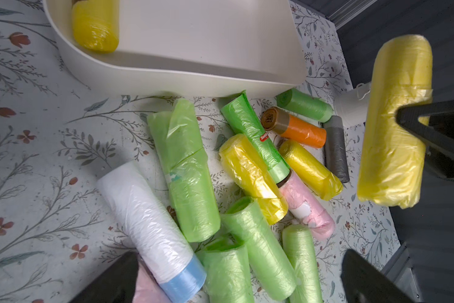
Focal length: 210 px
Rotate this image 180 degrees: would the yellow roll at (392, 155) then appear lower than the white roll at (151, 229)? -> Yes.
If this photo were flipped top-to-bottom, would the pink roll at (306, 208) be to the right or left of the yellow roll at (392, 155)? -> Left.
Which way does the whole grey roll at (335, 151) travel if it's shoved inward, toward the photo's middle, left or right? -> Left.
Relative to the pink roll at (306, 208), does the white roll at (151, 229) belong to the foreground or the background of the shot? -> The foreground.
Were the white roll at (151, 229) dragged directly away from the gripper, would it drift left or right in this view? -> Left.
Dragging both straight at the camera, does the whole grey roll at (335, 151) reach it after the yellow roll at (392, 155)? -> Yes.
